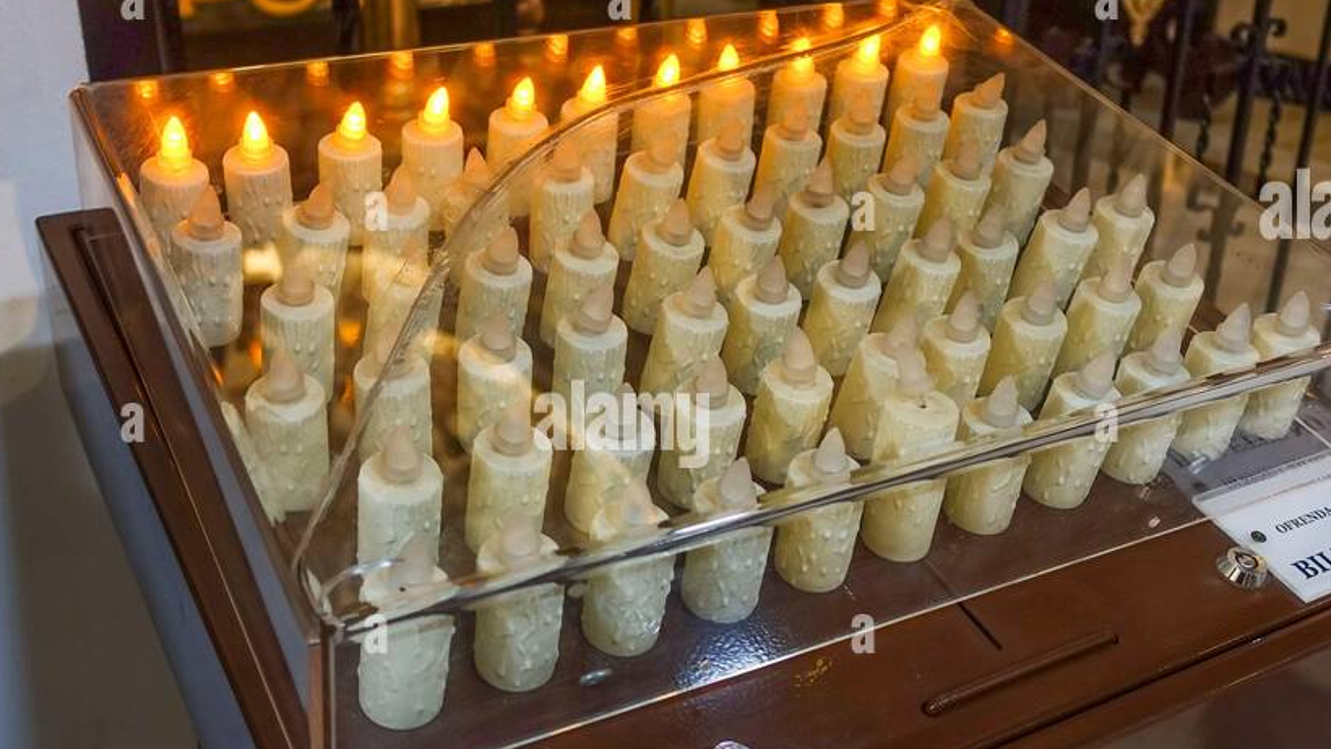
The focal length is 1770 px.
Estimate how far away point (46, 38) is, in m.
1.107
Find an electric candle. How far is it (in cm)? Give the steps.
Location: (909, 442)
Edges: (898, 561), (919, 356)
Span in pixels = √((919 − 898)² + (561 − 356)²) = 206 px
True span ≈ 10.2 cm
Distance = focal length × true span ÷ span in pixels = 1770 × 10.2 ÷ 206 = 87.6 cm
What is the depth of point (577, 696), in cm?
81.5
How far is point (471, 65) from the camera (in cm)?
112.5
